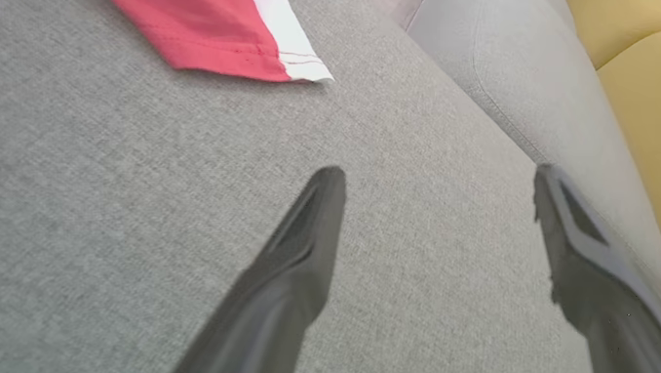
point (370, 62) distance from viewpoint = 324 mm
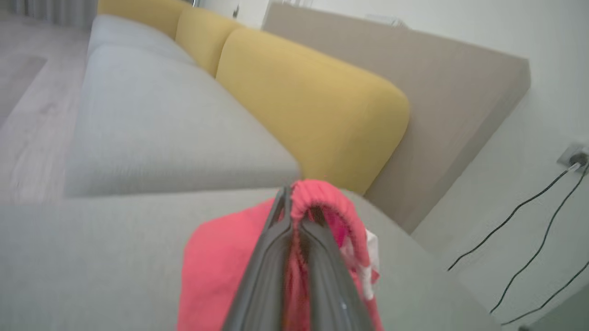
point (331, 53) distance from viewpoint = 1115 mm
